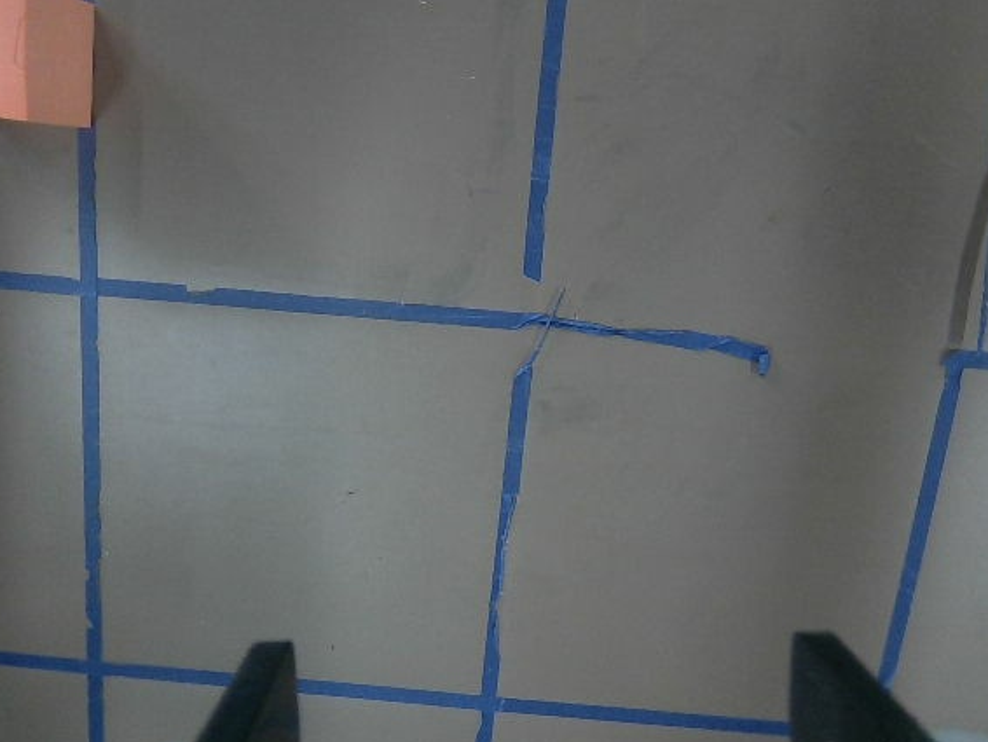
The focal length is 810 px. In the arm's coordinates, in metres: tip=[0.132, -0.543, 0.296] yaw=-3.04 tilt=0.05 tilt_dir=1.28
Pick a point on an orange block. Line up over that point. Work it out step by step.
Orange block: pixel (4, 42)
Where the gripper would land: (514, 387)
Offset right in the image ≈ -0.231 m
Offset up in the image ≈ 0.175 m
Image right, in the arm's axes = (cos(yaw), sin(yaw)) = (cos(-3.04), sin(-3.04)) = (-0.995, -0.101)
Image up, in the arm's axes = (-sin(yaw), cos(yaw)) = (0.101, -0.995)
Move = offset right × image right + offset up × image up = -0.231 × (-0.995, -0.101) + 0.175 × (0.101, -0.995) = (0.248, -0.151) m
Goal = tip + move = (0.132, -0.543) + (0.248, -0.151) = (0.380, -0.694) m
Length of the move = √(0.248² + (-0.151)²) = 0.290 m
Lined up to begin with (within 0.02 m)? 0.290 ≥ 0.02, so no
